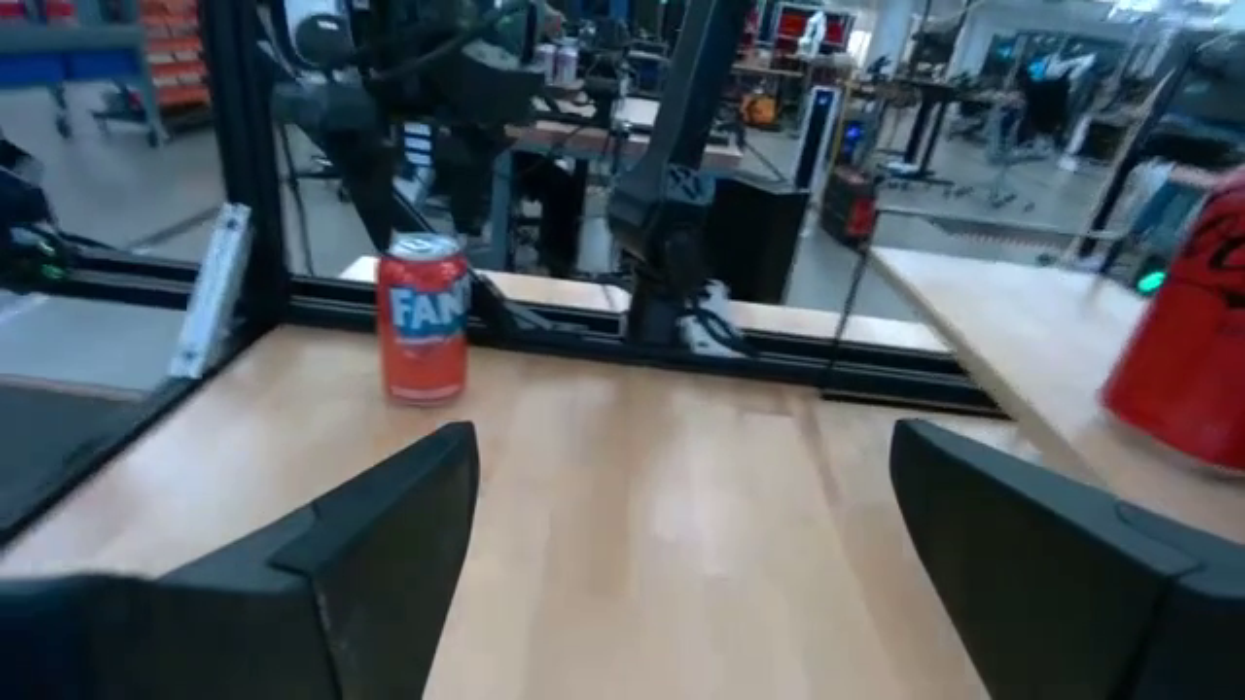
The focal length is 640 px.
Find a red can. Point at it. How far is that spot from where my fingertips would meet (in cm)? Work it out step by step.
Where the fingertips would meet: at (684, 456), depth ≈ 10.9 cm
Red can: at (421, 271), depth ≈ 43.2 cm
Ahead = object depth − fingertip depth = 43.2 − 10.9 = 32.3 cm
Right of the fingertips ≈ -14.7 cm
Down from the fingertips ≈ -7.1 cm
Straight-line distance = √(ahead² + right² + down²) = √(32.3² + (-14.7)² + (-7.1)²) = 36.2 cm
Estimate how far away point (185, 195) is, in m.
2.954
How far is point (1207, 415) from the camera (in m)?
0.247
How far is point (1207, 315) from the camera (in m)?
0.243
